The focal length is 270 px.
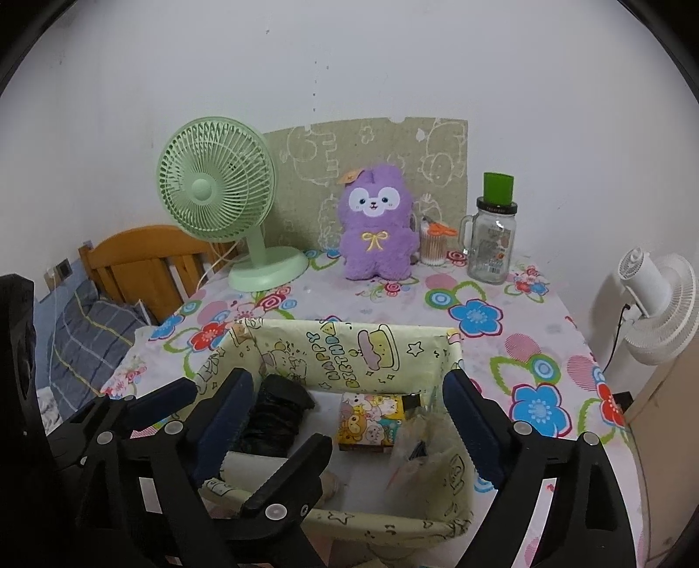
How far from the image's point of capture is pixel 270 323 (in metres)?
0.229

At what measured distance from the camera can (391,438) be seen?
0.633ft

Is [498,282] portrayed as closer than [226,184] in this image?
No

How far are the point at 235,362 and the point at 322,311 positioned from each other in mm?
200

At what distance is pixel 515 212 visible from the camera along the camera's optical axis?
353mm

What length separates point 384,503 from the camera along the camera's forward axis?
0.166 m

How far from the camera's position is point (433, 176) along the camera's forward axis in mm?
477

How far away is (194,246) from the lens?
63.5 centimetres

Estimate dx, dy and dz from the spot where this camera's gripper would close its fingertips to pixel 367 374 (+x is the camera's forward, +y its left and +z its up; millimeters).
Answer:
(103, -17, -30)

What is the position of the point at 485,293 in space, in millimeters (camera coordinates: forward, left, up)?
(400, -225, 9)

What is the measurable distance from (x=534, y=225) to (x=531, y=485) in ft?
1.966

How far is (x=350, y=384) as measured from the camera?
0.799 feet

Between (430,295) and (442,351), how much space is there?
22.4 centimetres

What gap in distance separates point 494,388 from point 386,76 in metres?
0.543

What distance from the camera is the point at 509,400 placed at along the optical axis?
0.234 m

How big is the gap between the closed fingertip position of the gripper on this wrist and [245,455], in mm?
121

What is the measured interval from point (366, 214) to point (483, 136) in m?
0.293

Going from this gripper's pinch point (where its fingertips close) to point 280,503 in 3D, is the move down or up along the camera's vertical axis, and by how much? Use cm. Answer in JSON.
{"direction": "down", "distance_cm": 3.5}

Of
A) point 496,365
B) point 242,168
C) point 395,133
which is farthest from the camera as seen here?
point 395,133

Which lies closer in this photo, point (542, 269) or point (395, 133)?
point (395, 133)

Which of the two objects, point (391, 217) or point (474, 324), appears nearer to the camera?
point (474, 324)

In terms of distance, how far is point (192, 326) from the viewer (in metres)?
0.406

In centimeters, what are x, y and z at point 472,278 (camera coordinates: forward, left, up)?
(44.2, -22.2, 3.7)

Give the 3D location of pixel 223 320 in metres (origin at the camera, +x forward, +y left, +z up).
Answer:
(0.411, 0.205, -0.034)

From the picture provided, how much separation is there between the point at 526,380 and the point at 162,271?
95.2cm

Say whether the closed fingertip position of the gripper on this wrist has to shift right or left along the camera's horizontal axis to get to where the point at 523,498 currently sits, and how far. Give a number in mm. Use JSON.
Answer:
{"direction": "right", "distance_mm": 42}

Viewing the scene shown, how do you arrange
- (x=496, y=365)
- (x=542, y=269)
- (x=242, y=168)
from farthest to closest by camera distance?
(x=542, y=269), (x=242, y=168), (x=496, y=365)
